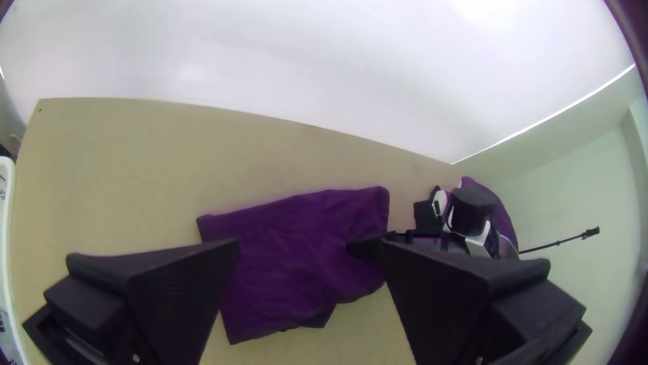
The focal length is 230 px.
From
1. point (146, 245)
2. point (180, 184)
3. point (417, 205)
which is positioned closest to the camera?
point (146, 245)

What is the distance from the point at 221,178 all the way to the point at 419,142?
72.4 cm

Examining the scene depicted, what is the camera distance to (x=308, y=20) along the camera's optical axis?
32.9 cm

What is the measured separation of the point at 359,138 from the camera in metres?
0.51

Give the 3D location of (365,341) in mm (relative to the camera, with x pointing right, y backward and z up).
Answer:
(109, -360, -292)

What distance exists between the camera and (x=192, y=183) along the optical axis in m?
0.31

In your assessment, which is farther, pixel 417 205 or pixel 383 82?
pixel 383 82

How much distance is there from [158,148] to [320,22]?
340mm

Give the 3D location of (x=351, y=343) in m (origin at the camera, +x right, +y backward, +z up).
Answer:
(0.079, -0.347, -0.283)

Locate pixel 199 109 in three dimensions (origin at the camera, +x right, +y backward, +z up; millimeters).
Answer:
(-184, -350, 132)

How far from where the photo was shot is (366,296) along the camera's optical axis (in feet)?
1.29

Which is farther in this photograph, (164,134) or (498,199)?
(498,199)

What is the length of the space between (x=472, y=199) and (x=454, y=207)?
0.03 metres

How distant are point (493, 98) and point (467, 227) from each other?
53.7 centimetres

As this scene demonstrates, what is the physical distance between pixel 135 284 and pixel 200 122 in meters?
0.36

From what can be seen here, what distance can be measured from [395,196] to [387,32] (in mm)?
353

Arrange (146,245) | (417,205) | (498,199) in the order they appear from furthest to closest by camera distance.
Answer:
(498,199) → (417,205) → (146,245)

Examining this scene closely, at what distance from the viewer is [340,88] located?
0.51m

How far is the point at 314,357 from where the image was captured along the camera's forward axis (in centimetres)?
31.0

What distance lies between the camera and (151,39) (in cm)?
29.6

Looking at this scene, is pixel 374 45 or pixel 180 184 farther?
pixel 374 45

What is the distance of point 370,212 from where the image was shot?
1.339ft

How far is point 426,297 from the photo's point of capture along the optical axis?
0.06 meters
